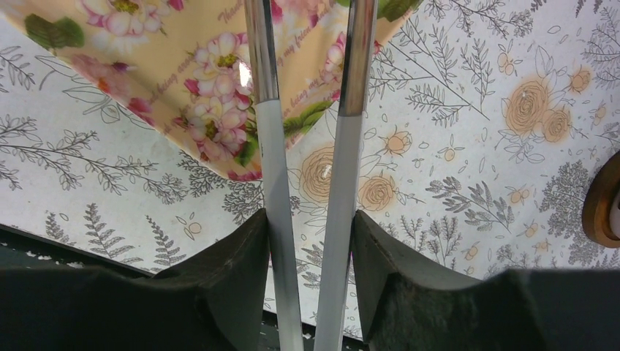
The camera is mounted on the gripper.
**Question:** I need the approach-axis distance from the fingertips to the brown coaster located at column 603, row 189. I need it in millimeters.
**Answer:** Around 99 millimeters forward.

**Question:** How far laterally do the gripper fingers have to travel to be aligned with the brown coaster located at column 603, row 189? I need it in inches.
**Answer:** Something like 10.7 inches right.

